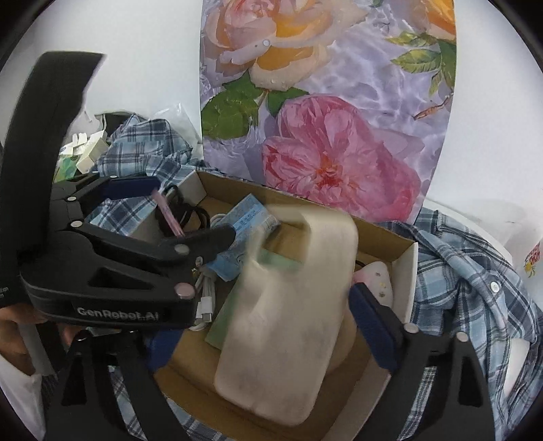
the spot at (300,172) or the spot at (356,339) in front ... The spot at (356,339).
the blurred case at pixel (288,305) ↔ the spot at (356,339) distance ... 6.6 cm.
front-most of the spot at (252,267), the spot at (262,368) ... The spot at (262,368).
the blurred case at pixel (288,305) depth value ... 12.9 cm.
camera range to the spot at (424,313) ... 13.7 cm.
the spot at (324,262) distance from viewpoint ... 13.5 cm.
the spot at (409,265) depth value ... 13.4 cm.
